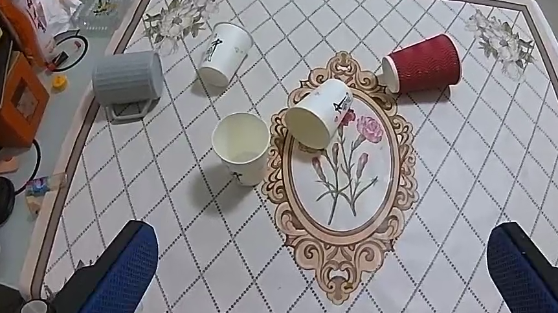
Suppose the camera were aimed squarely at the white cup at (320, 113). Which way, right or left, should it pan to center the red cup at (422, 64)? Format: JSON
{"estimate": "right"}
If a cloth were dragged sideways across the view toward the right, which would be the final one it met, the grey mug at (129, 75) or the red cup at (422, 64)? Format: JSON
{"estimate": "the red cup"}
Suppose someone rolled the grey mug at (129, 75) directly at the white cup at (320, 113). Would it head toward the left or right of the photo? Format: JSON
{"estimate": "right"}
